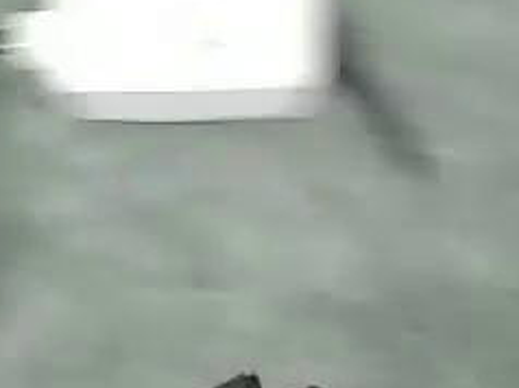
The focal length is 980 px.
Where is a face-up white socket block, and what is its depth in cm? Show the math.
Location: (160, 35)
Edge pixels: (11, 42), (334, 30)
Apparent size = sqrt((334 - 11)**2 + (42 - 30)**2) = 323 px
True size ~ 6.8 cm
Depth = focal length * true size / apparent size = 980 * 6.8 / 323 = 20.6 cm
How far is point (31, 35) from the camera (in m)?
0.19
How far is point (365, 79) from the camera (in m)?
0.22
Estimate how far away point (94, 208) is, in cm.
20.2
